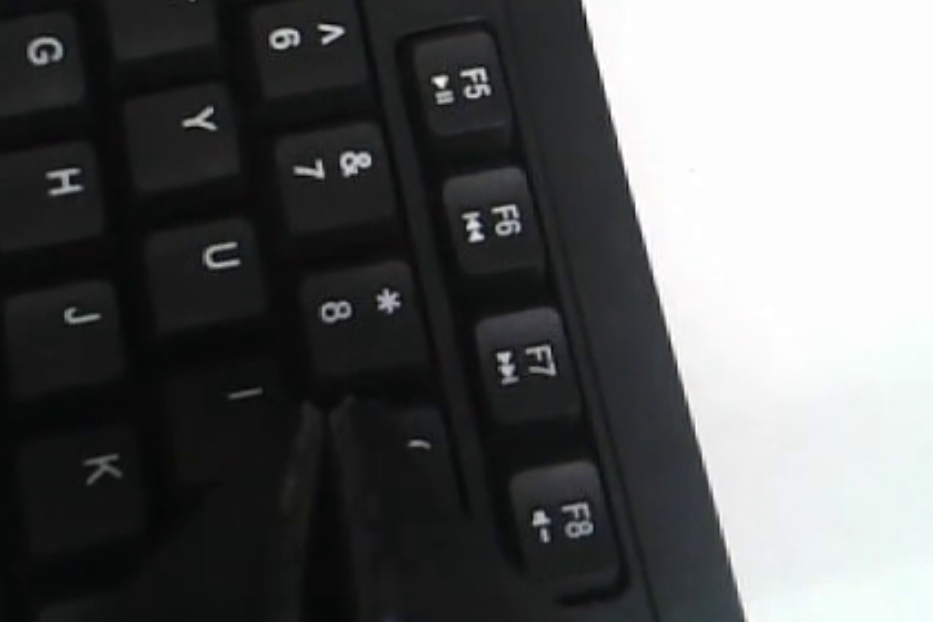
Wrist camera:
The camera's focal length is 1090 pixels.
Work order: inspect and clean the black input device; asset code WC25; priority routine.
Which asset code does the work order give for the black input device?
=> The work order gives the asset code WC25.
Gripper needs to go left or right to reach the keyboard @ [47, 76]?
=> left
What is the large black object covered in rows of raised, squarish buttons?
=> The object is a computer keyboard.
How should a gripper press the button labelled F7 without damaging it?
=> The gripper should close its jaws and press gently straight down on the centre of the button.
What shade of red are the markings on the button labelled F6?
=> The markings on the F6 button are white rather than red.
